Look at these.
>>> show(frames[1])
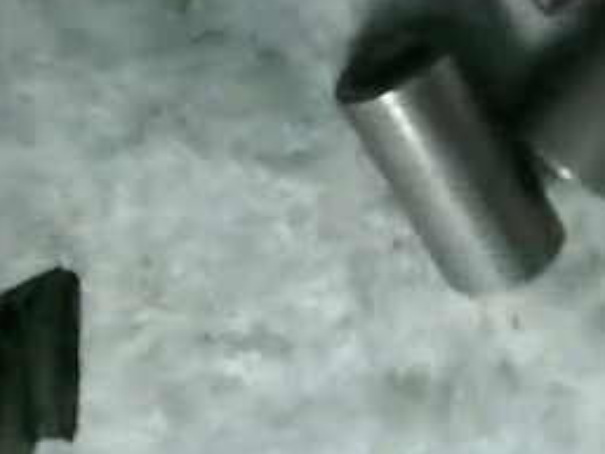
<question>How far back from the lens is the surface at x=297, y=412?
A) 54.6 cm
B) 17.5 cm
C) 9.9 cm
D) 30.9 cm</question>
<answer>B</answer>
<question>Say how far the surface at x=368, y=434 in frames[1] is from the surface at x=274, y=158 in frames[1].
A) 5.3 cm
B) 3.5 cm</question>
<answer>A</answer>
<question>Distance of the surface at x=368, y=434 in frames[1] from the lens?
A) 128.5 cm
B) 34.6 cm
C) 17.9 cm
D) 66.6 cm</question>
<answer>C</answer>
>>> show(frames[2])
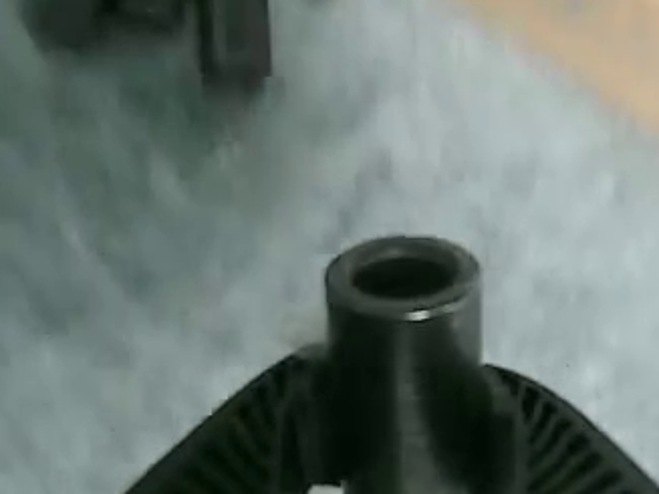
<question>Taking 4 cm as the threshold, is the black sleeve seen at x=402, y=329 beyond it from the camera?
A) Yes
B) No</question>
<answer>A</answer>
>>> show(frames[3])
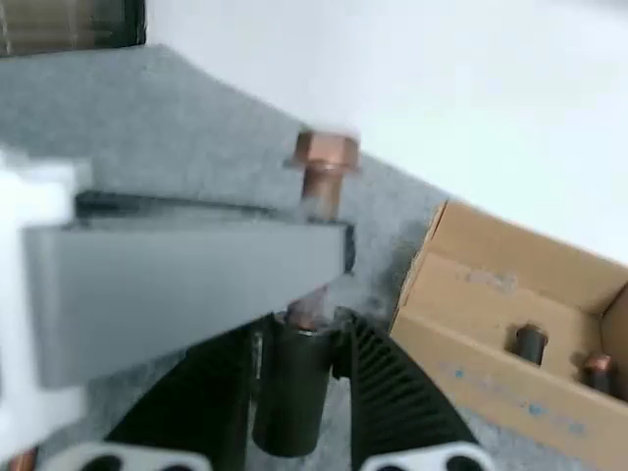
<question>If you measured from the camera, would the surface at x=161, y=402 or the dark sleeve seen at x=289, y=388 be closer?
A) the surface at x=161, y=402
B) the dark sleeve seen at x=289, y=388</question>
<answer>A</answer>
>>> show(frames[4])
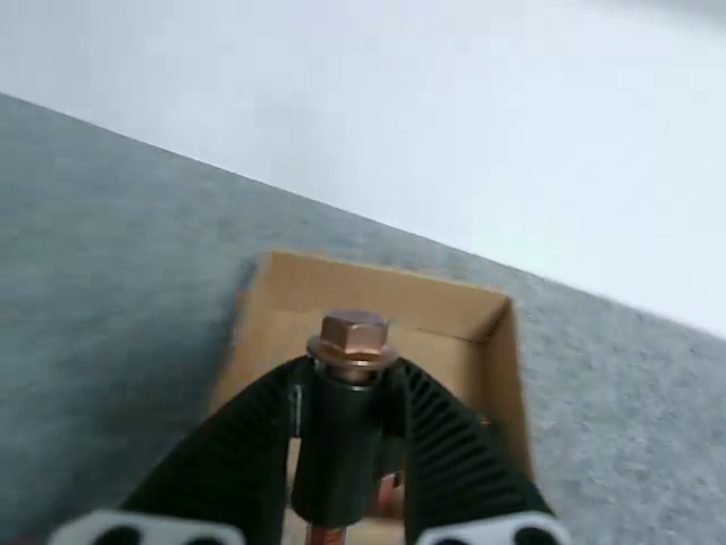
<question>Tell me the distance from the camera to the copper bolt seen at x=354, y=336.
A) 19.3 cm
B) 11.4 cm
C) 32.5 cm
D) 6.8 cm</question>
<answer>B</answer>
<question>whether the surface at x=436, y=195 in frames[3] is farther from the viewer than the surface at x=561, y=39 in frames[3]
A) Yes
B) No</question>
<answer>A</answer>
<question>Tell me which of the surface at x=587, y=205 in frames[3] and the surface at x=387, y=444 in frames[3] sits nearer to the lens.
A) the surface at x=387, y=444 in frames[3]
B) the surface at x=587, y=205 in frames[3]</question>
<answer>A</answer>
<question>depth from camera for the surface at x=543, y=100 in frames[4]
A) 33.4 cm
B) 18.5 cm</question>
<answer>A</answer>
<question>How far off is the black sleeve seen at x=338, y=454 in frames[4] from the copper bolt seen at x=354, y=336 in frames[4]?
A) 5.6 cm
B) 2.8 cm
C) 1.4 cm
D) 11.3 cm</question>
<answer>B</answer>
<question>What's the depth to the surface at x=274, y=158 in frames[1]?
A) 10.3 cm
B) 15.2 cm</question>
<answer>B</answer>
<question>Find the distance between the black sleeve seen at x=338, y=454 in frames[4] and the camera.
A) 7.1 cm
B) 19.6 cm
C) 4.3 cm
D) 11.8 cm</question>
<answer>D</answer>
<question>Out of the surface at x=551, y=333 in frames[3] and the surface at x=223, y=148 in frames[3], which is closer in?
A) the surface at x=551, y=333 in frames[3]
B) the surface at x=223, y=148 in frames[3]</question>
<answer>A</answer>
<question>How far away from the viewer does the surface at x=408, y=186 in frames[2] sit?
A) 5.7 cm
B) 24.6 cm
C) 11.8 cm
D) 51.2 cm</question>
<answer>B</answer>
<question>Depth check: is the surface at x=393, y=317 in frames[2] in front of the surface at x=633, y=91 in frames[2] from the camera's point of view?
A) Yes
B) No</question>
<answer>A</answer>
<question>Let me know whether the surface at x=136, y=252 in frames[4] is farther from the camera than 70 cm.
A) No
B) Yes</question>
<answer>A</answer>
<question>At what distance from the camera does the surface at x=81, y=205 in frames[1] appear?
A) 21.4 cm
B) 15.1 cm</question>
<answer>B</answer>
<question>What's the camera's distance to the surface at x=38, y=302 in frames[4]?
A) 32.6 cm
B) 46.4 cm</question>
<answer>A</answer>
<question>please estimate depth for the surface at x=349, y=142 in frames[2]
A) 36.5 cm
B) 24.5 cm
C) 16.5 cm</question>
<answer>B</answer>
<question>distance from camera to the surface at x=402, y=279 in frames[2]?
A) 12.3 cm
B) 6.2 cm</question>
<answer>A</answer>
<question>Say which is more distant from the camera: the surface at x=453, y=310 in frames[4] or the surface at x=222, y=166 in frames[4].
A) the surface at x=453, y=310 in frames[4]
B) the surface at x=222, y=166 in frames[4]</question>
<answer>B</answer>
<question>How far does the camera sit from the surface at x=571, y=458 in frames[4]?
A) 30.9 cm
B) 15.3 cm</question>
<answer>A</answer>
